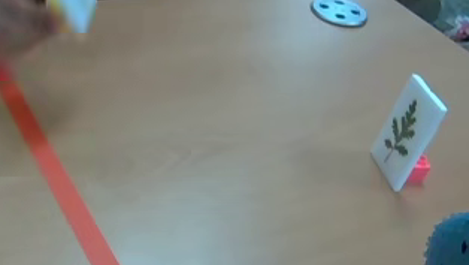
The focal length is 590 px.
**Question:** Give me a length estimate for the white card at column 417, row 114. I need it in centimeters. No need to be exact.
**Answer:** 9cm.

